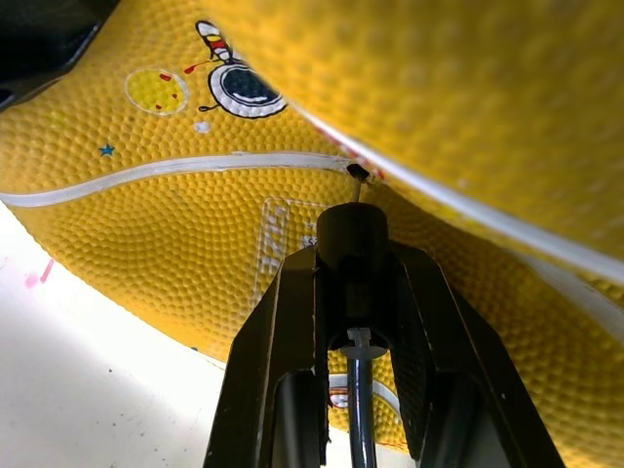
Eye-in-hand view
- How far back from the lens is the ball at (186, 225)?
A) 4.9 cm B) 10.6 cm C) 7.2 cm
- B) 10.6 cm
- Which of the surface at (568, 314) and the surface at (38, 171) is the camera farther from?
A) the surface at (38, 171) B) the surface at (568, 314)
- A) the surface at (38, 171)
- quick q: the surface at (123, 178) under 4 cm from the cam?
A) Yes B) No
- B) No
- i need the depth for the surface at (571, 403)
A) 15.5 cm B) 1.7 cm C) 7.4 cm D) 3.5 cm
- C) 7.4 cm
- How far is the surface at (18, 132) from me, looking through this camera?
A) 27.4 cm B) 15.9 cm C) 5.3 cm D) 9.2 cm
- D) 9.2 cm
- I want to know how far the surface at (476, 325) is from the ball at (186, 225).
A) 3.5 cm B) 16.6 cm C) 7.6 cm
- C) 7.6 cm
- Quick sanity check: the surface at (476, 325) more than 3.5 cm out from the camera?
A) No B) Yes
- B) Yes
